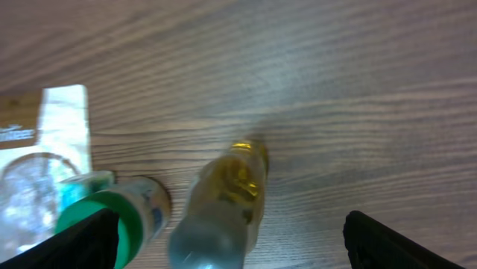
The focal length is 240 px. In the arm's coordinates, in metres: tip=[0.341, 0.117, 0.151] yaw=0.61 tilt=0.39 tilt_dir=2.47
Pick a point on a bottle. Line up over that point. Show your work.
Bottle: pixel (212, 239)
Where the gripper would land: (237, 216)
Gap right in the image ~ -0.008 m
Gap up in the image ~ -0.004 m
Image right, in the arm's axes = (cos(yaw), sin(yaw)) = (cos(0.61), sin(0.61)) = (0.820, 0.573)
Image up, in the arm's axes = (-sin(yaw), cos(yaw)) = (-0.573, 0.820)
Move = gap right * image right + gap up * image up = -0.008 * (0.820, 0.573) + (-0.004) * (-0.573, 0.820) = (-0.004, -0.008) m
Target = tip + move = (0.341, 0.117) + (-0.004, -0.008) = (0.337, 0.109) m
Length of the move = sqrt((-0.004)**2 + (-0.008)**2) = 0.009 m
Lined up before the move (within 0.02 m)? 0.009 < 0.02, so yes
